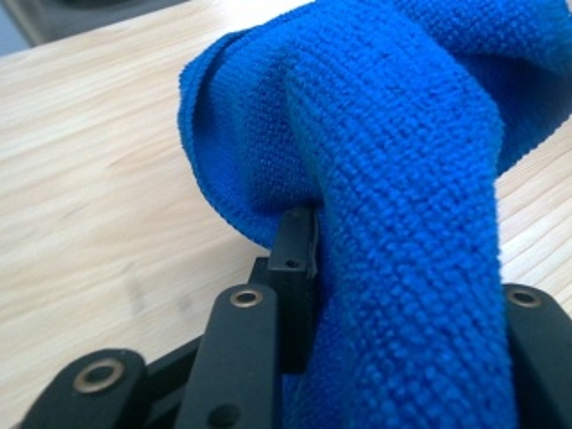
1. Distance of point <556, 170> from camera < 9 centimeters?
No.
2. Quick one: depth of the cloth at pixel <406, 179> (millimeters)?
61 millimeters or so.
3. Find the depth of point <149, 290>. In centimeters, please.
Depth: 20.4 centimeters.
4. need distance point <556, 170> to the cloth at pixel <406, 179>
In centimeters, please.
About 21.9 centimeters.
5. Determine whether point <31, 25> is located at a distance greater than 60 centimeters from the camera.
Yes.
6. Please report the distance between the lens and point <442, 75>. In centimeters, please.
6.6 centimeters.
